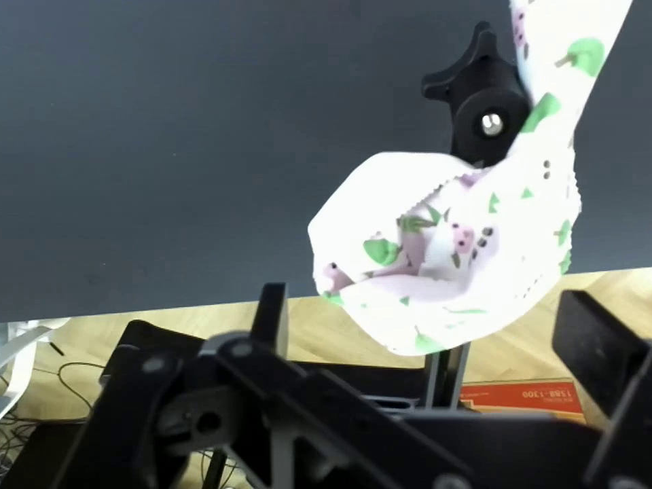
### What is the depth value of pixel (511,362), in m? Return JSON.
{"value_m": 1.628}

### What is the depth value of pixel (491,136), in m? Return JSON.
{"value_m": 0.170}

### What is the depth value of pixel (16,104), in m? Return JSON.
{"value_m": 0.451}

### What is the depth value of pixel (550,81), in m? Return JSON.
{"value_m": 0.151}

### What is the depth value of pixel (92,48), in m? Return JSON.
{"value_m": 0.411}

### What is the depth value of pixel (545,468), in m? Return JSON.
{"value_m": 0.083}

